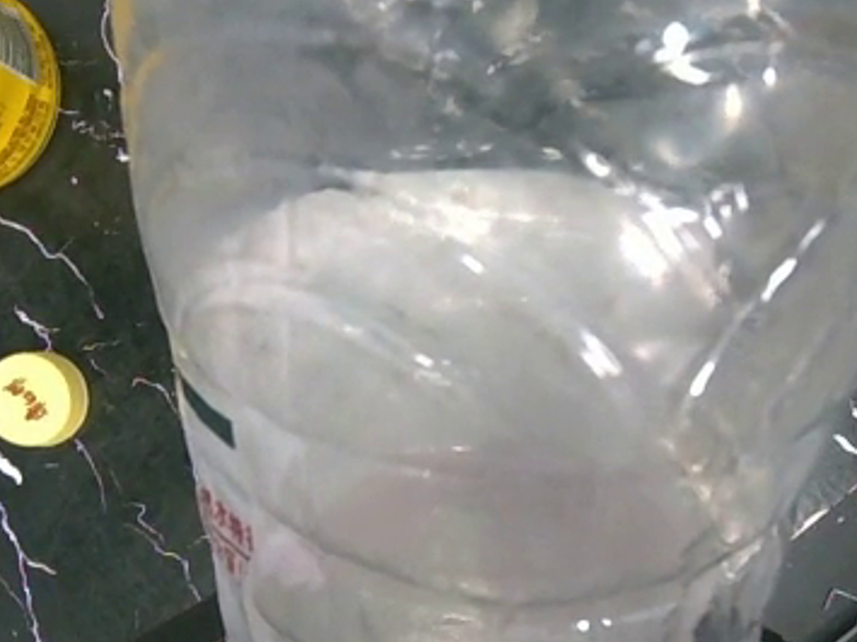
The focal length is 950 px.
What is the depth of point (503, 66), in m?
0.062
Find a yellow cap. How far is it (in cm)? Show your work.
Pixel: (32, 392)
Opposite edges: (35, 353), (35, 445)
Apparent size = 445 - 353 = 92 px
Real size ≈ 2.9 cm
Distance = focal length * real size / apparent size = 950 * 2.9 / 92 = 29.9 cm
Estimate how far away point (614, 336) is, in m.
0.060
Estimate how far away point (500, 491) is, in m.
0.061
